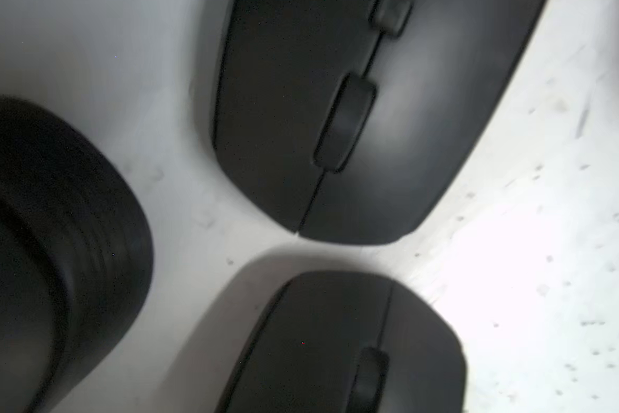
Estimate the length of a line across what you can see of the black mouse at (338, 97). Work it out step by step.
True span ≈ 5.7 cm
Edges: (217, 97), (500, 97)
Span in pixels = 500 - 217 = 283 px
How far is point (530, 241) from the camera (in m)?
0.100
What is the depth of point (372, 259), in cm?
9.7
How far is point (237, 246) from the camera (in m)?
0.094
